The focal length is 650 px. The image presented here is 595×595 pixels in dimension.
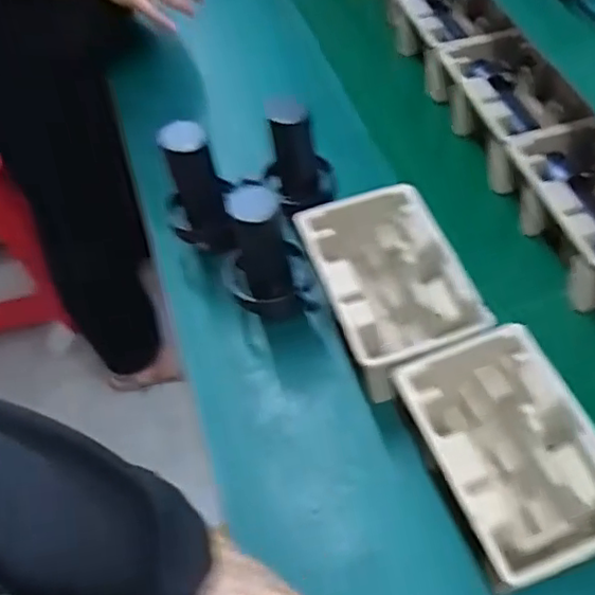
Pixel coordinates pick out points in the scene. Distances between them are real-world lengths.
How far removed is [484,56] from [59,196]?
0.84 metres

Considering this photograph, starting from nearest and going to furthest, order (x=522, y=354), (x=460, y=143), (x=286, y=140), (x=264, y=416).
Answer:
(x=522, y=354)
(x=264, y=416)
(x=286, y=140)
(x=460, y=143)

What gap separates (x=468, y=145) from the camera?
101.6 cm

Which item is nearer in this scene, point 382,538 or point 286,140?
point 382,538

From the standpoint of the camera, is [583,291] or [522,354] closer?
[522,354]

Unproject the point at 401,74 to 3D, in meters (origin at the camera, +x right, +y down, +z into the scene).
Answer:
(0.202, -0.410, 1.213)

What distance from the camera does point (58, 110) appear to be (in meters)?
1.11

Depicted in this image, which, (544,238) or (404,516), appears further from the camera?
(544,238)

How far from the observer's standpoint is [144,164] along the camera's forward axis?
1.13 metres

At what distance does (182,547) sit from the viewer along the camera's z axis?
1.239 feet

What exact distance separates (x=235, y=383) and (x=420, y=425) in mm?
259

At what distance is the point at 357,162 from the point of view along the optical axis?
1262 mm

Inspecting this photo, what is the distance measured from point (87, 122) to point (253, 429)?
2.122 ft

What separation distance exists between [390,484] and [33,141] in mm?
886

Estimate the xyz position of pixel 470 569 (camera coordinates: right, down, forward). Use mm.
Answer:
(170, 264, 600)

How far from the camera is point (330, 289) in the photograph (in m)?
0.70

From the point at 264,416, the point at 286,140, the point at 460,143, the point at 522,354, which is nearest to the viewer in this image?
the point at 522,354

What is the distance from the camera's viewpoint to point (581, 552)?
500mm

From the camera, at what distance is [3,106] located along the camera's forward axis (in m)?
1.12

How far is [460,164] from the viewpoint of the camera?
3.455 feet

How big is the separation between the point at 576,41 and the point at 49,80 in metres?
0.92

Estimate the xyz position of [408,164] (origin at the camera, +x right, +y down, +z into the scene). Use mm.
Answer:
(214, -246, 1209)

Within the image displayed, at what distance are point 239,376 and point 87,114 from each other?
563mm
